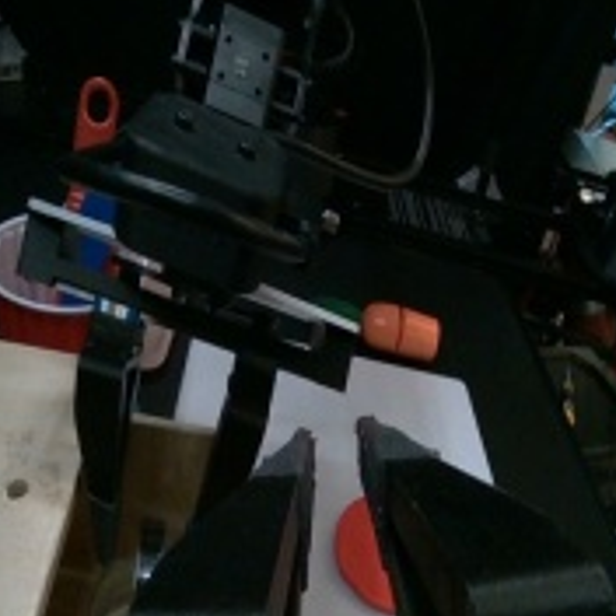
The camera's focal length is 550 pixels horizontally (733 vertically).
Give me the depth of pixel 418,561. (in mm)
101 mm
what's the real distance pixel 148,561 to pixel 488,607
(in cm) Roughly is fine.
23 cm
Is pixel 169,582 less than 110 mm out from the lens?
yes
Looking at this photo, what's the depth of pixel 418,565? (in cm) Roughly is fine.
10 cm
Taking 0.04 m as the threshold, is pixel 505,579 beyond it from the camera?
yes
